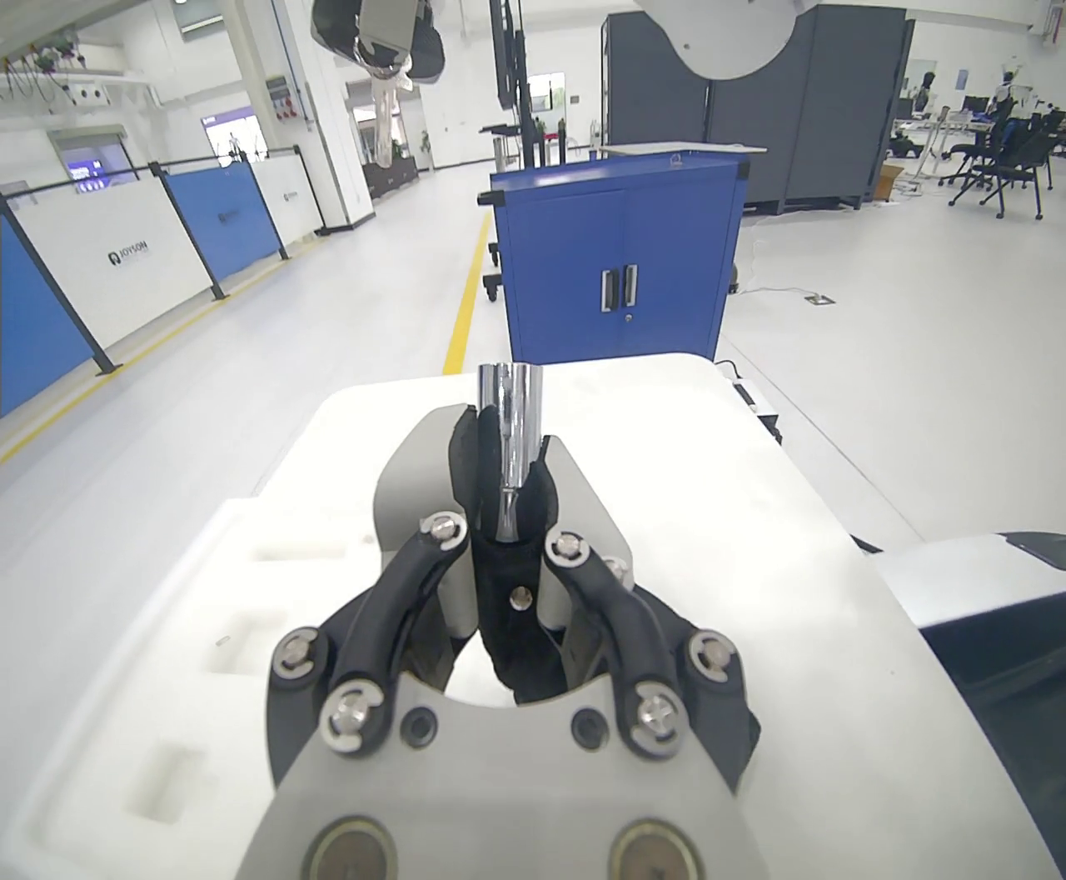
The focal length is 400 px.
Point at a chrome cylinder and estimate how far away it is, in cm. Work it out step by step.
Pixel: (509, 389)
Opposite edges: (509, 363), (509, 542)
Apparent size = 542 - 363 = 179 px
Actual size: about 5.0 cm
Distance from the camera = focal length * actual size / apparent size = 400 * 5.0 / 179 = 11.2 cm
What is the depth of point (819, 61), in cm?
288.2
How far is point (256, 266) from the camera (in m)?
4.808
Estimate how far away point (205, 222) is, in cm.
365.2
